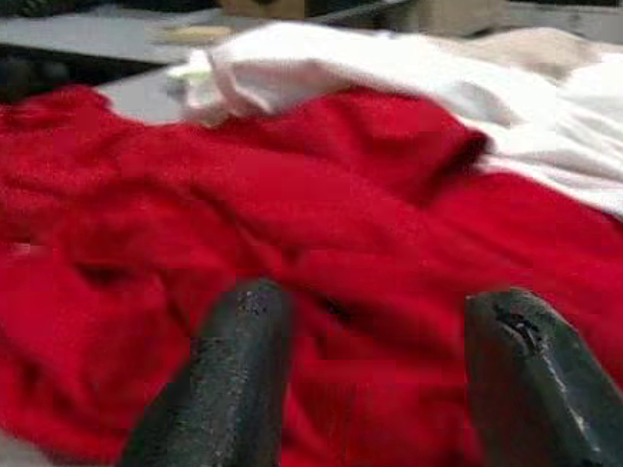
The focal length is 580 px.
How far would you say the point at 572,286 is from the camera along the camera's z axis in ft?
0.706

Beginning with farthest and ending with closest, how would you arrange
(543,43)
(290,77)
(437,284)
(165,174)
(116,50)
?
(116,50), (543,43), (290,77), (165,174), (437,284)

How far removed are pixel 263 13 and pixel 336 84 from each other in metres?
0.748

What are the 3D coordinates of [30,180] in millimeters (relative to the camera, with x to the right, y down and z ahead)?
(-172, -32, 369)

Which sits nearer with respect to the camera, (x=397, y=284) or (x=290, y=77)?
(x=397, y=284)

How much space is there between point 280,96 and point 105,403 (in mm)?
260

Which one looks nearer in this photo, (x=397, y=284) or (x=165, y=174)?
(x=397, y=284)

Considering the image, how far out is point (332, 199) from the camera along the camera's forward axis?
0.263 m

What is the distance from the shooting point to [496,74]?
380 millimetres

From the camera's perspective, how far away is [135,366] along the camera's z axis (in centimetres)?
22.0

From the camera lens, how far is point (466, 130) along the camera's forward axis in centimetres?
27.7

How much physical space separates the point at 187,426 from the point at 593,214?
249 millimetres

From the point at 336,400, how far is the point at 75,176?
26.6 centimetres

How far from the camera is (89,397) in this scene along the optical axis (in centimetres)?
21.4

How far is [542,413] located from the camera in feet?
0.215

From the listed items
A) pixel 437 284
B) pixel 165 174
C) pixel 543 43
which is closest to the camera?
pixel 437 284

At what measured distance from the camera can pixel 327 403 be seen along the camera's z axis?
0.181 m

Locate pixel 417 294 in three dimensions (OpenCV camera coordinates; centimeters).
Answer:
(3.6, 2.1, 19.7)

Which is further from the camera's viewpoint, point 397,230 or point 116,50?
point 116,50

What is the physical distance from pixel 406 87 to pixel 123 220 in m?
0.193

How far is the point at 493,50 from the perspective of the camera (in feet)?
1.988

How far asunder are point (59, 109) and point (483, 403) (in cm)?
49.5

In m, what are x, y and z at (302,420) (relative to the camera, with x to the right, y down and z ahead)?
(-0.003, 0.060, 0.185)
